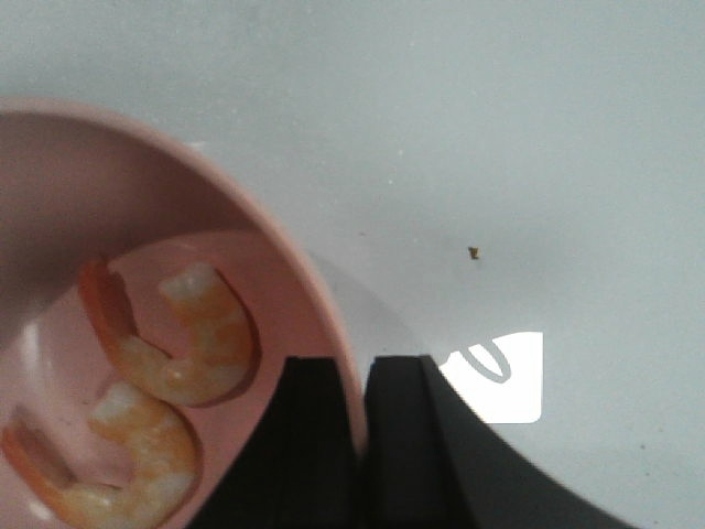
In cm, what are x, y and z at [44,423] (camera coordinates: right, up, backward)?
(-9.1, -5.0, -15.8)

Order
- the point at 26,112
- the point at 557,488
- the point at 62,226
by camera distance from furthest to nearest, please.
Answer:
the point at 62,226
the point at 26,112
the point at 557,488

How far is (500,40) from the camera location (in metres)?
0.154

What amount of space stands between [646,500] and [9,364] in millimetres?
195

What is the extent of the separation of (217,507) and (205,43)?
129 millimetres

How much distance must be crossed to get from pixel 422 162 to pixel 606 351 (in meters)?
0.079

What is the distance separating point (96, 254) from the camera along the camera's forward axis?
15.1cm

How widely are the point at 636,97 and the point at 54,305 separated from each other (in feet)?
0.581

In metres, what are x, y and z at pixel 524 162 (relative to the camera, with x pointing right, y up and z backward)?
(0.049, 0.026, -0.158)

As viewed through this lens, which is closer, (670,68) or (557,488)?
(557,488)

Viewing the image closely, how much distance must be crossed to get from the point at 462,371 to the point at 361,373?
3.1 centimetres

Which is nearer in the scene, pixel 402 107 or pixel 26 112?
pixel 26 112

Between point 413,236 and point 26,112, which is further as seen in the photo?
point 413,236

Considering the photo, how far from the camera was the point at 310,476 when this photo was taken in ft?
0.247

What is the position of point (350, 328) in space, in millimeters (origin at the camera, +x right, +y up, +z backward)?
(-2, -23, -165)

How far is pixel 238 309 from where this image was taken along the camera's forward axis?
0.152 m

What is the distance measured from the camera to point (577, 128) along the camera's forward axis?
0.156 meters

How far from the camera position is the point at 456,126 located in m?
0.157

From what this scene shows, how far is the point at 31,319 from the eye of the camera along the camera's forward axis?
0.157 meters

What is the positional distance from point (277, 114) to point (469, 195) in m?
0.061

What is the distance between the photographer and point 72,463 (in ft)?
0.517

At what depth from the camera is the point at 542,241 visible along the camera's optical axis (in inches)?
6.31

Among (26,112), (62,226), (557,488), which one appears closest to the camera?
(557,488)
